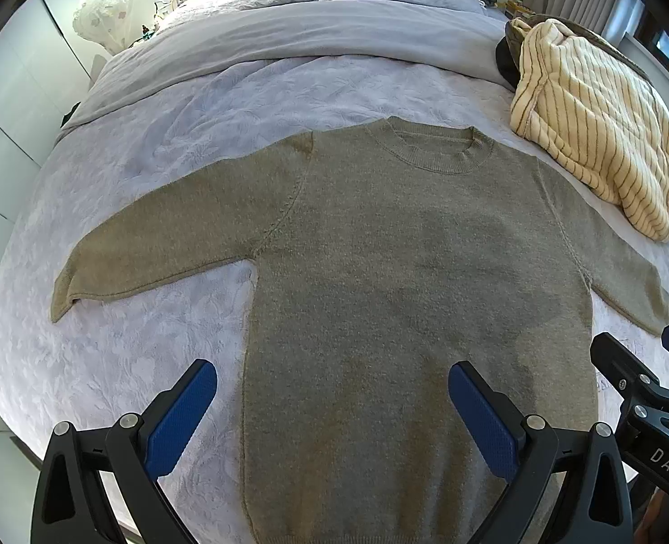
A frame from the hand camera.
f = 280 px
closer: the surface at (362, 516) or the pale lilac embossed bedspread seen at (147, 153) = surface at (362, 516)
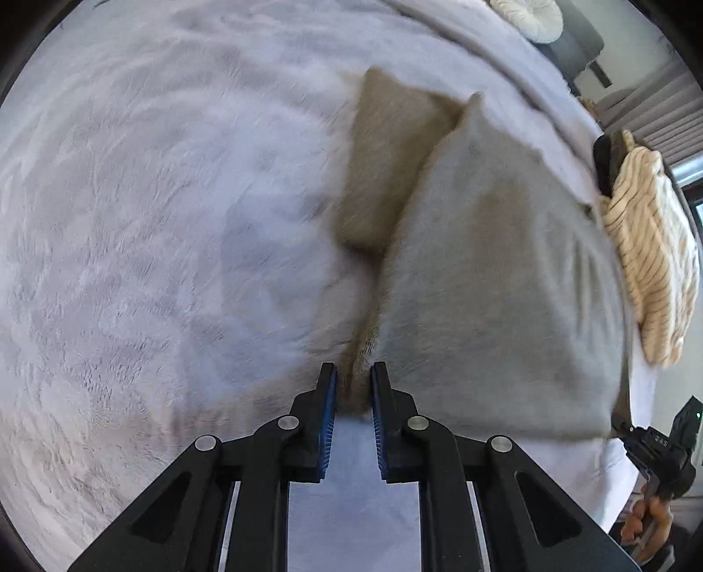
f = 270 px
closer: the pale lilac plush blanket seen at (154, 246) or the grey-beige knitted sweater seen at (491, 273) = pale lilac plush blanket
